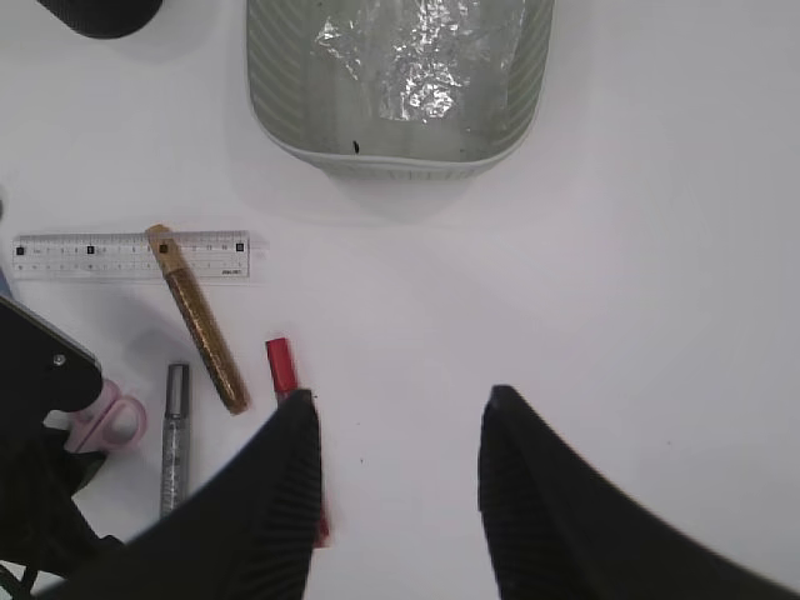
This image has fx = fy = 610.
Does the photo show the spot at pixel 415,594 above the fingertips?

No.

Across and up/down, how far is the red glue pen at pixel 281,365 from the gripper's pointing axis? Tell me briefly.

Move 6.8 cm to the left and 13.5 cm down.

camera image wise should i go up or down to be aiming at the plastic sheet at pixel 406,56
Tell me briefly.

It's up.

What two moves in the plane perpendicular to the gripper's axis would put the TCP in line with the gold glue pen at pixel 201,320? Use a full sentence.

The gripper should go 11.8 cm to the left and 11.1 cm down.

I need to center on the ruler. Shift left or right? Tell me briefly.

I'd say left.

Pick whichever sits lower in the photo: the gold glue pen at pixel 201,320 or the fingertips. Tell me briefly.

In the photo, the fingertips appear lower than the gold glue pen at pixel 201,320.

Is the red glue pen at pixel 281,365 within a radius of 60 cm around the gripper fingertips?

Yes

